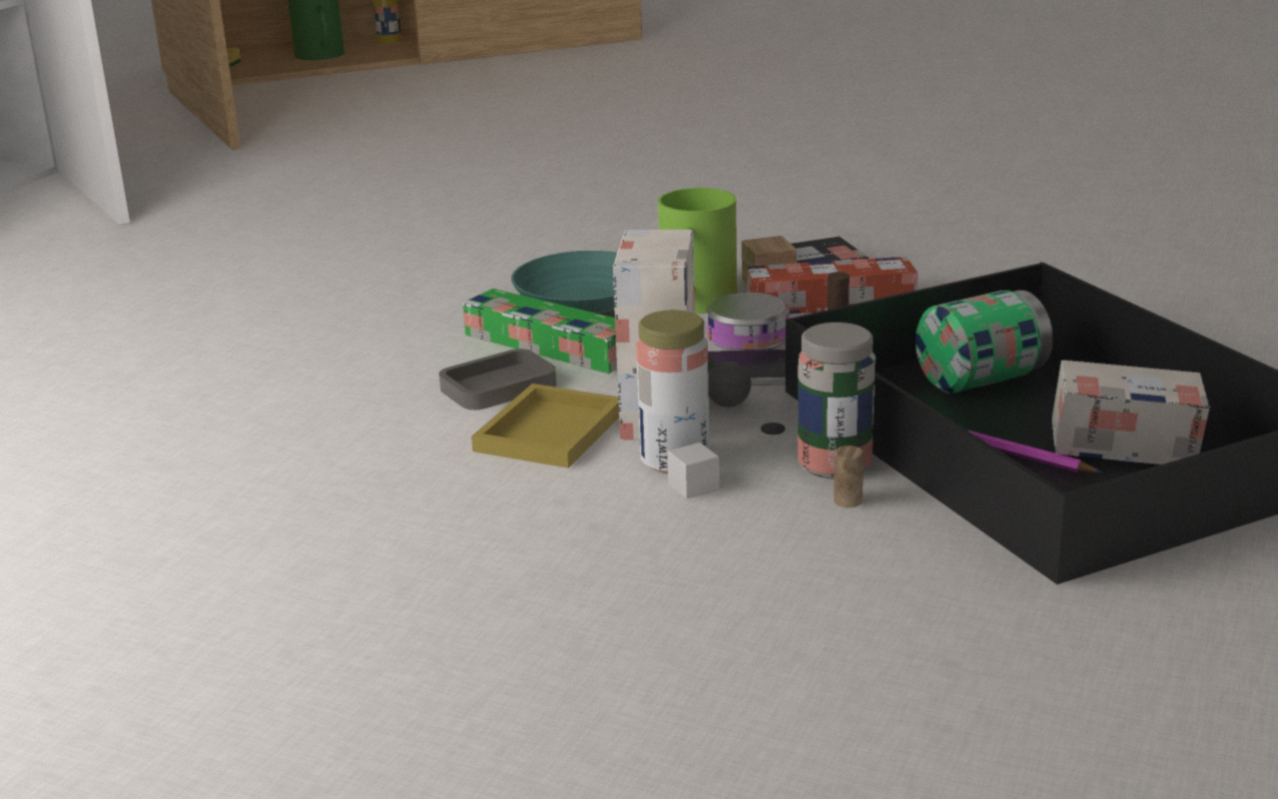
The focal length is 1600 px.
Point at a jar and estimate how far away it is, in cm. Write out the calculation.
Pixel: (671, 385)
Endpoints: (671, 310), (674, 448)
Size in the image = √((674 − 671)² + (448 − 310)²) = 138 px
Physical size ≈ 11.8 cm
Depth = focal length × physical size ÷ size in the image = 1600 × 11.8 ÷ 138 = 136.8 cm
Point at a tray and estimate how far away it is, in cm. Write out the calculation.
Pixel: (495, 379)
Endpoints: (444, 393), (551, 364)
Size in the image = √((551 − 444)² + (393 − 364)²) = 111 px
Physical size ≈ 11.0 cm
Depth = focal length × physical size ÷ size in the image = 1600 × 11.0 ÷ 111 = 158.6 cm
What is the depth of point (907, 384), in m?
1.529
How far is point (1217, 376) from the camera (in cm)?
141.7
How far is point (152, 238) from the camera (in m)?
2.011
